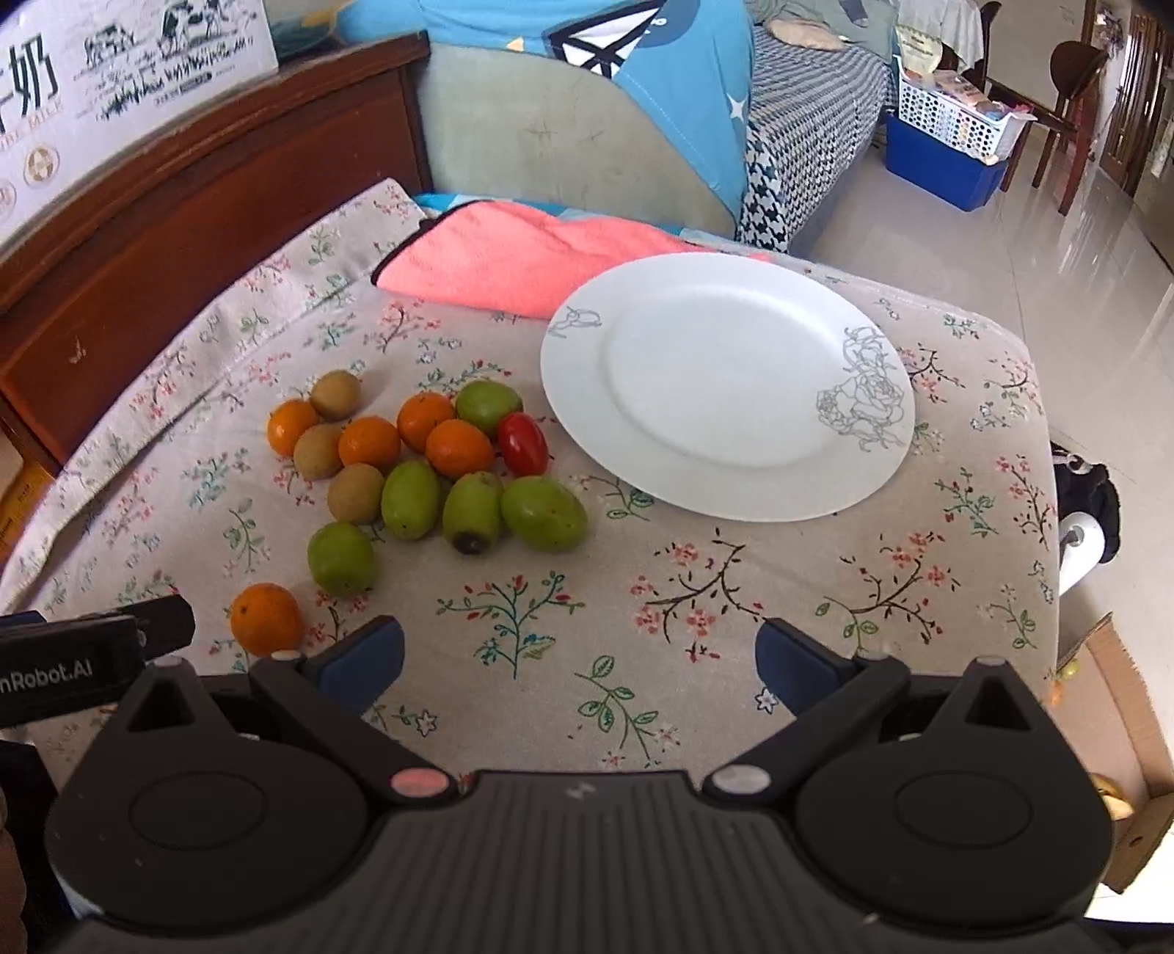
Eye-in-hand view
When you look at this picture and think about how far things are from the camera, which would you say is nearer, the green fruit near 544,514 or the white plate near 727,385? The green fruit.
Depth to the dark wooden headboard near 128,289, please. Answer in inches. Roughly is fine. 11 inches.
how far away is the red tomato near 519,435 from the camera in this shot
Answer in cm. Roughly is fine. 25 centimeters.
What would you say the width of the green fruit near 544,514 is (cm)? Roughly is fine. 4 centimeters.
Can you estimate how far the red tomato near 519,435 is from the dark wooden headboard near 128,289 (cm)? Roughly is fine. 32 centimeters.
